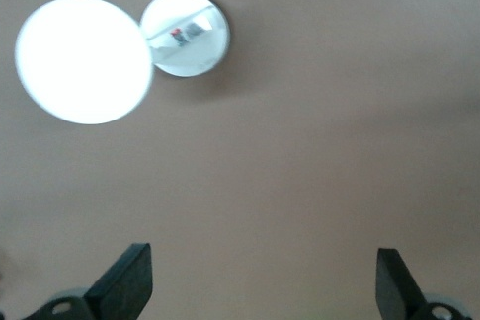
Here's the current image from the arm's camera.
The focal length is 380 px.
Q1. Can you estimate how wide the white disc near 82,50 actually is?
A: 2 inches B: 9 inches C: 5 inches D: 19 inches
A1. C

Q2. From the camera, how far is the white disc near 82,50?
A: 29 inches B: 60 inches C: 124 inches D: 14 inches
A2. D

